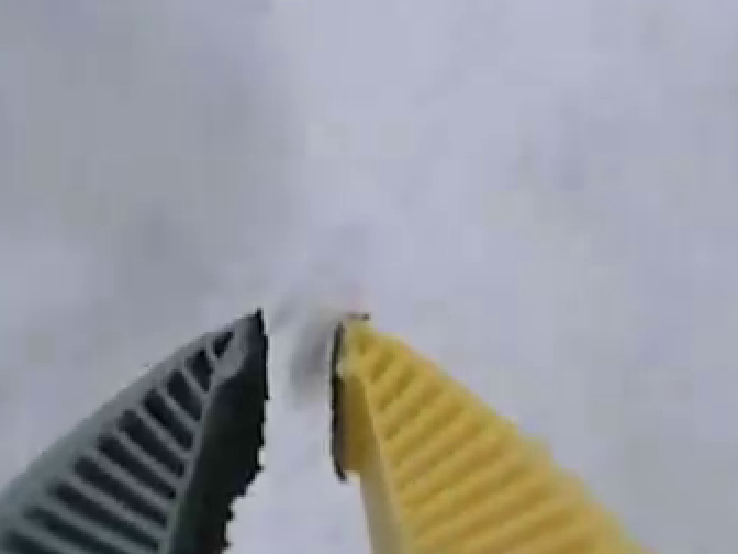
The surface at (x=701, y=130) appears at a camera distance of one hundred sixty millimetres.
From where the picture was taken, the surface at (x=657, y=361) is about one hundred sixty-three millimetres away.
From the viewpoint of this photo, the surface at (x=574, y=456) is one hundred sixty-three millimetres away.
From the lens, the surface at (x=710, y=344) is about one hundred sixty-four millimetres away.
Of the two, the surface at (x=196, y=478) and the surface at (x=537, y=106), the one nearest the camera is the surface at (x=196, y=478).
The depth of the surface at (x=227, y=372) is one hundred seventeen millimetres.
